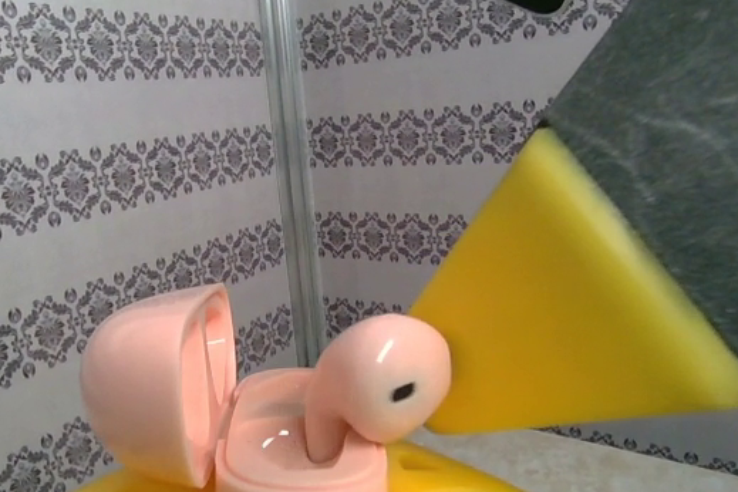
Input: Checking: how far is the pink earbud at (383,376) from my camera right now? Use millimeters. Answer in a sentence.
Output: The pink earbud at (383,376) lies at roughly 65 mm from the camera.
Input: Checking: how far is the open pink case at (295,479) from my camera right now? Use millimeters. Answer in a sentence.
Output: The open pink case at (295,479) lies at roughly 58 mm from the camera.
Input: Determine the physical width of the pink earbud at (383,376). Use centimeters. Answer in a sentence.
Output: Measured across, the pink earbud at (383,376) comes to 1.9 cm.
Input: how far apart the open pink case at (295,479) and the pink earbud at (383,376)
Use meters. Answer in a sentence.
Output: The direct distance between the open pink case at (295,479) and the pink earbud at (383,376) works out to 0.015 m.
